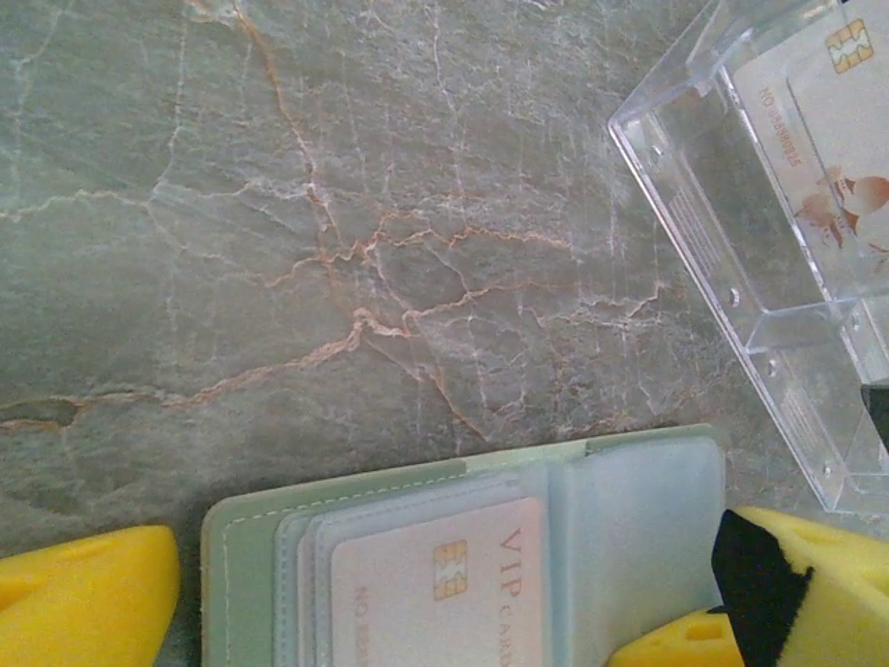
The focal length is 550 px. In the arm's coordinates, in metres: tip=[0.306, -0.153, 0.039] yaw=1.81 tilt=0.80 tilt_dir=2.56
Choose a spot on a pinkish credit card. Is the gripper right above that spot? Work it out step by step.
Pinkish credit card: at (445, 584)
Spot straight below the gripper: (384, 512)
Gap right in the image: about 0.014 m
Gap up in the image: about -0.017 m
Image right, in the arm's axes = (cos(yaw), sin(yaw)) = (cos(1.81), sin(1.81)) = (-0.237, 0.972)
Image up, in the arm's axes = (-sin(yaw), cos(yaw)) = (-0.972, -0.237)
Move = gap right * image right + gap up * image up = 0.014 * (-0.237, 0.972) + (-0.017) * (-0.972, -0.237) = (0.013, 0.018) m
Target = tip + move = (0.306, -0.153) + (0.013, 0.018) = (0.319, -0.135) m
Distance to move = sqrt(0.013^2 + 0.018^2) = 0.022 m
Lined up (within 0.02 m)? 0.022 >= 0.02, so no
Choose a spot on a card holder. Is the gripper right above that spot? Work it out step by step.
Card holder: at (250, 542)
Spot straight below the gripper: (384, 512)
Gap right in the image: about -0.027 m
Gap up in the image: about -0.001 m
Image right, in the arm's axes = (cos(yaw), sin(yaw)) = (cos(1.81), sin(1.81)) = (-0.237, 0.972)
Image up, in the arm's axes = (-sin(yaw), cos(yaw)) = (-0.972, -0.237)
Move = gap right * image right + gap up * image up = -0.027 * (-0.237, 0.972) + (-0.001) * (-0.972, -0.237) = (0.007, -0.026) m
Target = tip + move = (0.306, -0.153) + (0.007, -0.026) = (0.313, -0.179) m
Distance to move = sqrt(0.007^2 + (-0.026)^2) = 0.027 m
Lined up (within 0.02 m)? 0.027 >= 0.02, so no
